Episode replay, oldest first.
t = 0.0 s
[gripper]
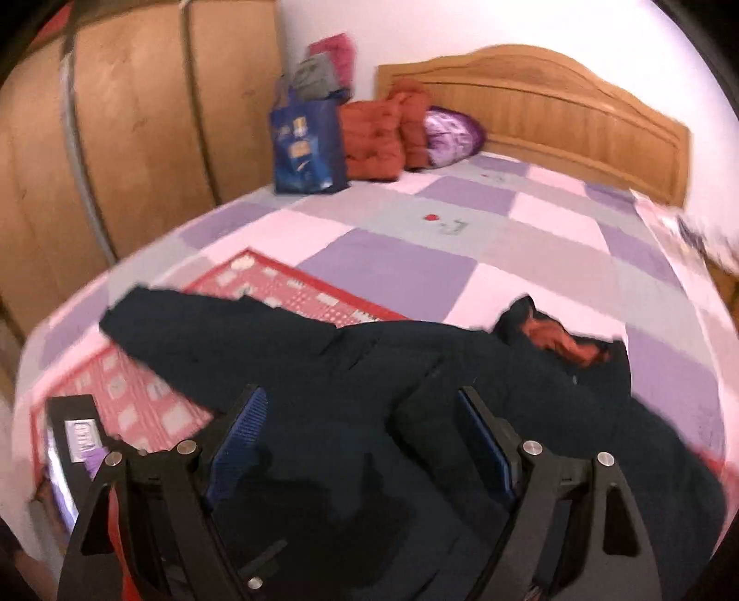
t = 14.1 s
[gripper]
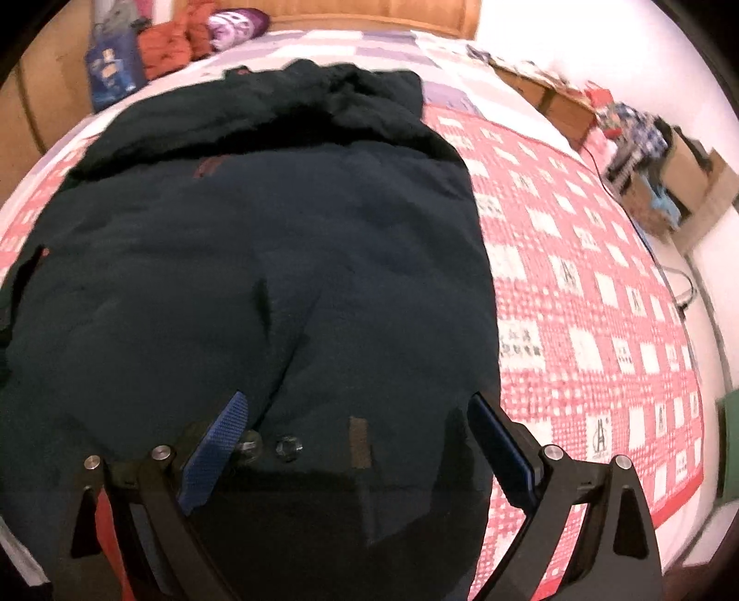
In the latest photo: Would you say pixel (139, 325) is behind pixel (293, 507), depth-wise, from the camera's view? Yes.
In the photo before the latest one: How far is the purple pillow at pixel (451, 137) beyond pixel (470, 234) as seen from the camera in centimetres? 42.7 cm more distance.
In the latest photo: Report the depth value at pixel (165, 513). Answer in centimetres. It's about 3.9 cm away.
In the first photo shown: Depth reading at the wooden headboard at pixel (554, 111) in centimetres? It's about 96.1 cm away.
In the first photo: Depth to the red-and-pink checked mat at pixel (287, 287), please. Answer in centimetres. Close to 50.6 cm.
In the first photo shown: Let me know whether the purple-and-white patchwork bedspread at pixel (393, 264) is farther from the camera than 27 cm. Yes.
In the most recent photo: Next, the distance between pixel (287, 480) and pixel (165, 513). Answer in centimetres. Roughly 7.2 cm.
